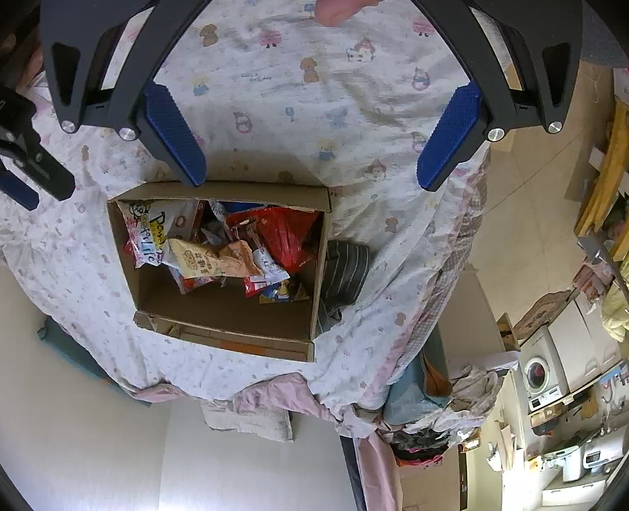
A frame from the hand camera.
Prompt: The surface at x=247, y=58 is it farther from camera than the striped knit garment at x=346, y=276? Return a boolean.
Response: False

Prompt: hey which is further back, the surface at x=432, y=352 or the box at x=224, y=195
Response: The surface at x=432, y=352

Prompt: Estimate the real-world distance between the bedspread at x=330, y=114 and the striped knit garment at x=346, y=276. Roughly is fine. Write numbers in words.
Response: Nine inches

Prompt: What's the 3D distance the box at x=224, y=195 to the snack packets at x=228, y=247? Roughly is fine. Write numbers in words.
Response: Two inches

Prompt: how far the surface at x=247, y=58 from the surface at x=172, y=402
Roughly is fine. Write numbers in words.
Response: Eighty-four inches

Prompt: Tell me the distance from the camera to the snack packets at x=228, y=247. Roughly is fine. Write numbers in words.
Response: Ten inches

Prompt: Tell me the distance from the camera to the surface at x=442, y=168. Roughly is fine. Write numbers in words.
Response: Three inches

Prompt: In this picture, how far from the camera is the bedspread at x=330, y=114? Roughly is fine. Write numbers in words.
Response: Nine inches

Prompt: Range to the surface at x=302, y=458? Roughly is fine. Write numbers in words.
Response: Forty-eight inches

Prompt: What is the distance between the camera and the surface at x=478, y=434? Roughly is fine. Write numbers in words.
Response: Eighty-six inches

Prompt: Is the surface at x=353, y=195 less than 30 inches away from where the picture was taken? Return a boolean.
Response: True

